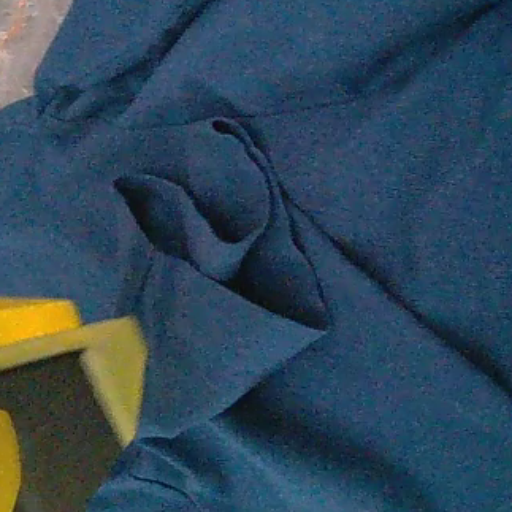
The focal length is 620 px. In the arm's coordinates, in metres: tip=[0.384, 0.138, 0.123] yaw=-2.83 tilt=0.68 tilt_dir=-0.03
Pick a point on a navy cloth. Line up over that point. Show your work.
Navy cloth: at (343, 132)
Going straight down, the gripper lands at: (504, 267)
Error right in the picture ~ -0.050 m
Error up in the picture ~ 0.033 m
Picture right, in the arm's axes = (cos(yaw), sin(yaw)) = (cos(-2.83), sin(-2.83)) = (-0.952, -0.307)
Picture up, in the arm's axes = (-sin(yaw), cos(yaw)) = (0.307, -0.952)
Move = error right * picture right + error up * picture up = -0.050 * (-0.952, -0.307) + 0.033 * (0.307, -0.952) = (0.058, -0.016) m
Target = tip + move = (0.384, 0.138) + (0.058, -0.016) = (0.442, 0.122) m
Length of the move = sqrt(0.058**2 + (-0.016)**2) = 0.060 m
Lined up before the move (within 0.02 m)? 0.060 >= 0.02, so no
